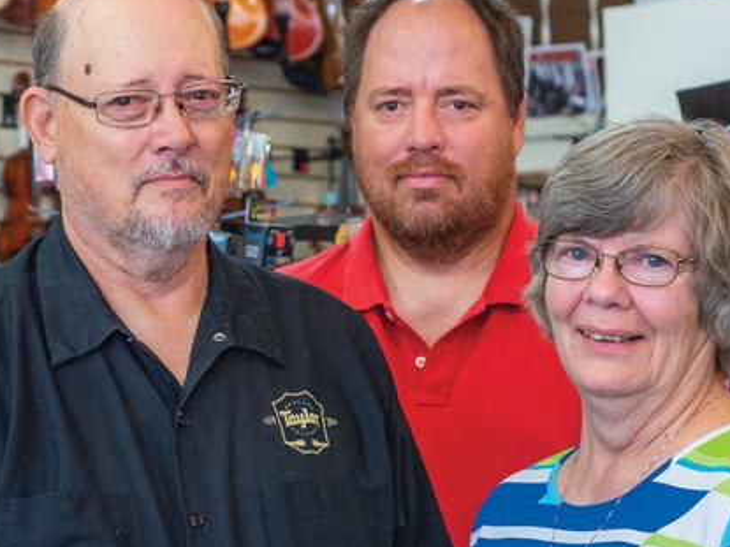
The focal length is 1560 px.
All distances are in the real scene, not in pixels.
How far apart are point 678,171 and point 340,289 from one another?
0.80m

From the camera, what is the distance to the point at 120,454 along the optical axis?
5.09 feet

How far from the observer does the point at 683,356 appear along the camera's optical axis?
5.32 ft

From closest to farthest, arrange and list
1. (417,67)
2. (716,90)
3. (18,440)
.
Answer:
(18,440) → (417,67) → (716,90)

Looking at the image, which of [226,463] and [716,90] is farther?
[716,90]

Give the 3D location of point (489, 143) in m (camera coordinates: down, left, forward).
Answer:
(-0.18, -0.17, 2.21)

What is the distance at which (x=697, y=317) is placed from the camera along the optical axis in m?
1.63

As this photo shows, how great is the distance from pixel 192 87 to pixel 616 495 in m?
0.60

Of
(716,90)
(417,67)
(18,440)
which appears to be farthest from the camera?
(716,90)

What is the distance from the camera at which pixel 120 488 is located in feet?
5.02

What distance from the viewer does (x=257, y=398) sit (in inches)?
65.9

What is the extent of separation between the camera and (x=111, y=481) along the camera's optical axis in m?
1.53

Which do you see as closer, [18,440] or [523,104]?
[18,440]

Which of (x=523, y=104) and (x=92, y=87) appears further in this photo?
(x=523, y=104)

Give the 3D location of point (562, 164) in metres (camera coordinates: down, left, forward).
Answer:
(-0.11, -0.20, 1.68)

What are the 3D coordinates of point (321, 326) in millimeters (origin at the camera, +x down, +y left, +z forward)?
(61, 51, 1810)

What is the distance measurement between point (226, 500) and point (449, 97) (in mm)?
806

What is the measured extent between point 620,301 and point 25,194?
397 cm

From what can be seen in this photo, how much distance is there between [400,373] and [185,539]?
2.35ft

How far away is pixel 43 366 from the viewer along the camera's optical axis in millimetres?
1559

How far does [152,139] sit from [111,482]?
354 mm

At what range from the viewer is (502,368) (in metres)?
2.16

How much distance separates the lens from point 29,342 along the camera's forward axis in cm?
157
